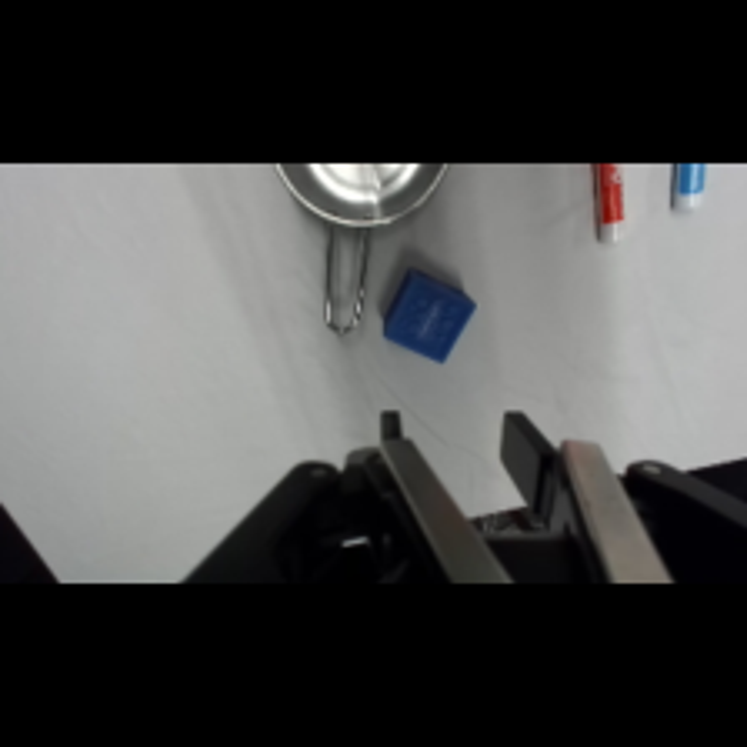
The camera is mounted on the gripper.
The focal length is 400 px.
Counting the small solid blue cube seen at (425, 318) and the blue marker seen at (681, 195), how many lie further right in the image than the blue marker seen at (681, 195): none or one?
none
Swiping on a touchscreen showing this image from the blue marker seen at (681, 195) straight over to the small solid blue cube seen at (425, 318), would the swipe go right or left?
left
